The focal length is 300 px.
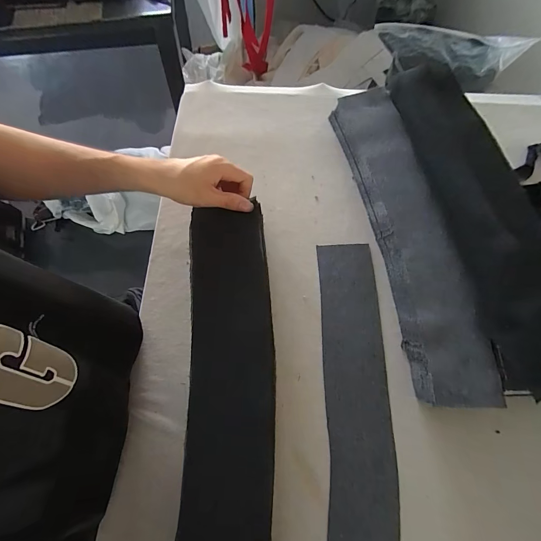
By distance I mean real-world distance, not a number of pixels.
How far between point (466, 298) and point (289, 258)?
0.248 meters

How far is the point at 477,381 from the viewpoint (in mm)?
360

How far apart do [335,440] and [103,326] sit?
330mm

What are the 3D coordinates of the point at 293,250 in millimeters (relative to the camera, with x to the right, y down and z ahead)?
(36, -31, 488)

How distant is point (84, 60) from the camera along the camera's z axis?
1710 mm

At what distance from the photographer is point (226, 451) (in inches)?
14.80

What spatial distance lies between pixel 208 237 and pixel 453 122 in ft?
1.393

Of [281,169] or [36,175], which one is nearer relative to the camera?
[36,175]

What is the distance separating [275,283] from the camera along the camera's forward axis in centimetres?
47.4

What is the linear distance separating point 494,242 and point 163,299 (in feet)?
1.522

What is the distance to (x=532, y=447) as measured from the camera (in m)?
0.377

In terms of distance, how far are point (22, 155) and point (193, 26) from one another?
1.238m

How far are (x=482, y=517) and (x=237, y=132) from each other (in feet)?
2.242

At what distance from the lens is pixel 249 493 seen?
0.338m

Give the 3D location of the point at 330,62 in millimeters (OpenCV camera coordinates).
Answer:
(199, -689, 1052)

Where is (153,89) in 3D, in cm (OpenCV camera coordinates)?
(-67.9, -104.2, 181.2)

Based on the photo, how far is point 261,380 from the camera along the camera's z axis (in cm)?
44.3

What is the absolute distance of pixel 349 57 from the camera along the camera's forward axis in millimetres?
1033

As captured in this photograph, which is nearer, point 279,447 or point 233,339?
point 279,447

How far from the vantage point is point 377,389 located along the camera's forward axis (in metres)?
0.406

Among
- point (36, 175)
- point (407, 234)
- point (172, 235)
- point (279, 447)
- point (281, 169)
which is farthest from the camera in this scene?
point (281, 169)

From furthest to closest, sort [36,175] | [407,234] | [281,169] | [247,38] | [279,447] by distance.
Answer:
[247,38], [281,169], [407,234], [279,447], [36,175]
